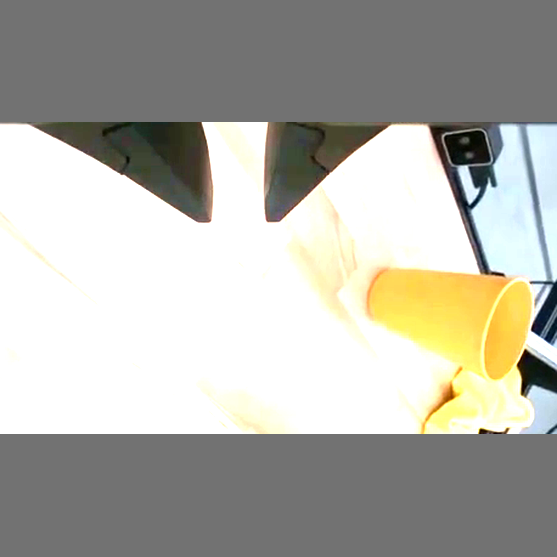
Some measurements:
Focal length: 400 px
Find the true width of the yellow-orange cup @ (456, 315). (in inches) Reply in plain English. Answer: 2.8 inches, roughly.
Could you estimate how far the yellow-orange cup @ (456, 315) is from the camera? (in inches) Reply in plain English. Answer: About 12.1 inches.
